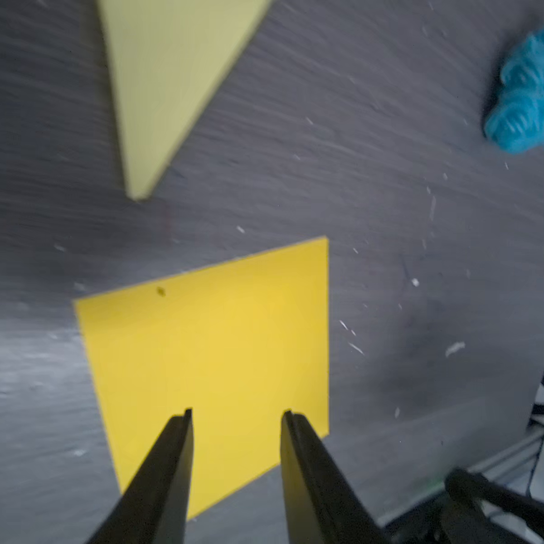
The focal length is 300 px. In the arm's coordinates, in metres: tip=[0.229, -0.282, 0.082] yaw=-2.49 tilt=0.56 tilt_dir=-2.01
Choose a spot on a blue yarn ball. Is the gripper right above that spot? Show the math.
Blue yarn ball: pixel (542, 66)
Spot straight below the gripper: (165, 341)
Error right in the picture: about 0.274 m
Error up in the picture: about 0.150 m
Picture right, in the arm's axes = (cos(yaw), sin(yaw)) = (cos(-2.49), sin(-2.49)) = (-0.795, -0.606)
Picture up, in the arm's axes = (-sin(yaw), cos(yaw)) = (0.606, -0.795)
Move = error right * picture right + error up * picture up = 0.274 * (-0.795, -0.606) + 0.150 * (0.606, -0.795) = (-0.127, -0.285) m
Target = tip + move = (0.229, -0.282) + (-0.127, -0.285) = (0.102, -0.567) m
Length of the move = sqrt((-0.127)^2 + (-0.285)^2) = 0.312 m
Lined up (within 0.02 m)? 0.312 >= 0.02, so no
